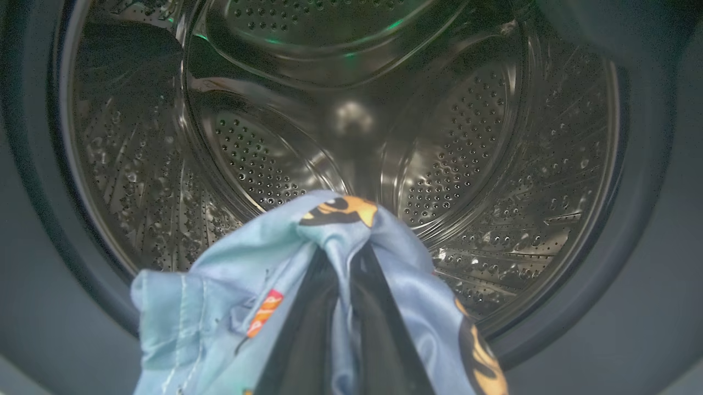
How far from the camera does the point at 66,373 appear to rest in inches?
5.49

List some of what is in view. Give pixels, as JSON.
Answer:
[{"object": "drum", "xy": [467, 137]}]
